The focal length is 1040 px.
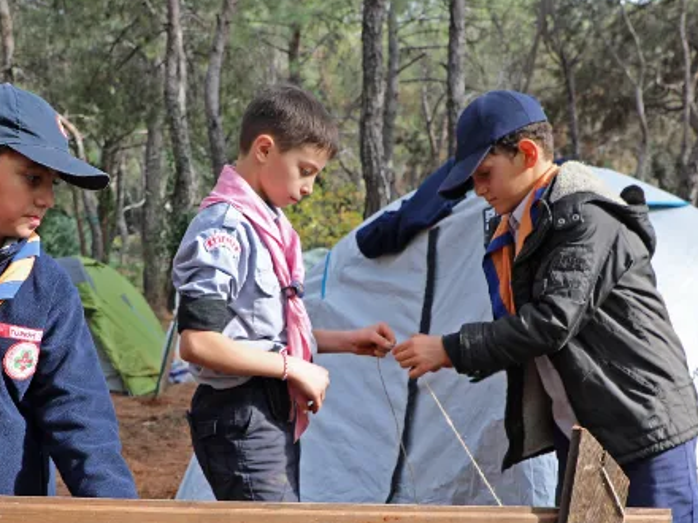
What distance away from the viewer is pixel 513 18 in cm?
2685

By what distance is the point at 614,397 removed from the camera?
256cm

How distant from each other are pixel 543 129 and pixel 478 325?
0.55m

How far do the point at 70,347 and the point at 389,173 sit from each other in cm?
927

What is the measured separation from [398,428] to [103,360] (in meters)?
6.01

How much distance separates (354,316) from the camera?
4.81 meters

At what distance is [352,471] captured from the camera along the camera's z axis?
448cm

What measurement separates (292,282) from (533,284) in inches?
23.8

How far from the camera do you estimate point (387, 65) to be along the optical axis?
1896 centimetres

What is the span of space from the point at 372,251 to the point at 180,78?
11109 mm

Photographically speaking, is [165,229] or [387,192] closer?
[387,192]

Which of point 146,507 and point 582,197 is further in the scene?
point 582,197

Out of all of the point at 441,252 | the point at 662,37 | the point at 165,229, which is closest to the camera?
the point at 441,252

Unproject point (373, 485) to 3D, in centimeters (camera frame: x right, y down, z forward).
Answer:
(10, 96, 439)

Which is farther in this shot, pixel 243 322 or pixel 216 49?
pixel 216 49

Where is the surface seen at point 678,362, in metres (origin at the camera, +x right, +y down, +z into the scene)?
(0.84, 0.26, 2.67)

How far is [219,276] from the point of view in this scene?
244cm

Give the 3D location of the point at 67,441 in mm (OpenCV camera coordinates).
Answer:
(-557, 356, 2021)

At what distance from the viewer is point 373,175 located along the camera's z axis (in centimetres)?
990

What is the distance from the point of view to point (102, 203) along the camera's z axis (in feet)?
78.9

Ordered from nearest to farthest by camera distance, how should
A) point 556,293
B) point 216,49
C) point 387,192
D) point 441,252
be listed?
point 556,293 → point 441,252 → point 387,192 → point 216,49

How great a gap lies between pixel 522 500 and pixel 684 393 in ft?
4.19

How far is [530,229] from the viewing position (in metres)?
2.62
